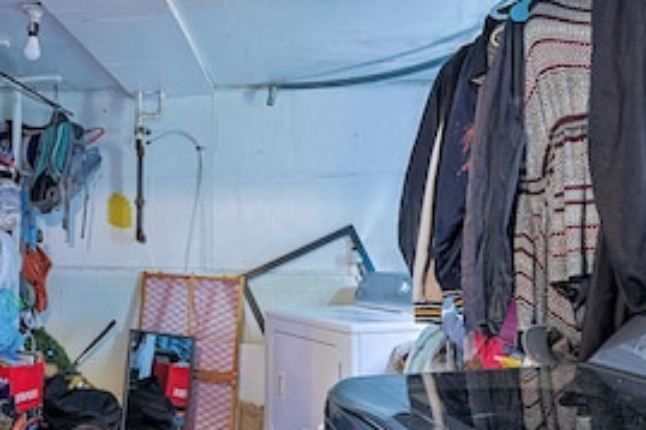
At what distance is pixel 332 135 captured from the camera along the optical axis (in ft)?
13.1

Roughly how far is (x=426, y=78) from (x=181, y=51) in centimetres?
146

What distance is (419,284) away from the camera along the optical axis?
6.95ft

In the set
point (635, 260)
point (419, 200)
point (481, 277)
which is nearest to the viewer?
point (635, 260)

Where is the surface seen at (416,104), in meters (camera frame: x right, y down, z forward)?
(0.45, -0.57, 4.01)

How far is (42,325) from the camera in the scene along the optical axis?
3882 mm

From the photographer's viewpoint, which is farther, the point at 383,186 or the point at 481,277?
the point at 383,186

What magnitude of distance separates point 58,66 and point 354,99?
1548 millimetres

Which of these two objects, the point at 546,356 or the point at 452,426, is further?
the point at 546,356

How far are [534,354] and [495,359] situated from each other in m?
0.37

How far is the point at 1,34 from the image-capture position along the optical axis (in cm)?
273

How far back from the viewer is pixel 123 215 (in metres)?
3.97

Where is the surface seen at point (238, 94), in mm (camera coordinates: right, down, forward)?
(-473, -653, 3996)

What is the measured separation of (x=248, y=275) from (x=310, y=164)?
0.68 m

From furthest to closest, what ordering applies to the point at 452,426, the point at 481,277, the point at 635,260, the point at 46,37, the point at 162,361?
1. the point at 162,361
2. the point at 46,37
3. the point at 481,277
4. the point at 635,260
5. the point at 452,426

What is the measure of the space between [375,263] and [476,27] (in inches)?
55.8

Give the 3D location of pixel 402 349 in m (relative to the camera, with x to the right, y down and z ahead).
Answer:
(0.29, 0.54, 3.06)

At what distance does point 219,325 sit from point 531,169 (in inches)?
104

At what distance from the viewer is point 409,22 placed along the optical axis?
288cm

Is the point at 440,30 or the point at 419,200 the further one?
the point at 440,30

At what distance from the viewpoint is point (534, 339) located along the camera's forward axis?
141 centimetres

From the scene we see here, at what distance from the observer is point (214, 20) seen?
8.84 ft

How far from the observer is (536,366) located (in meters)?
1.34
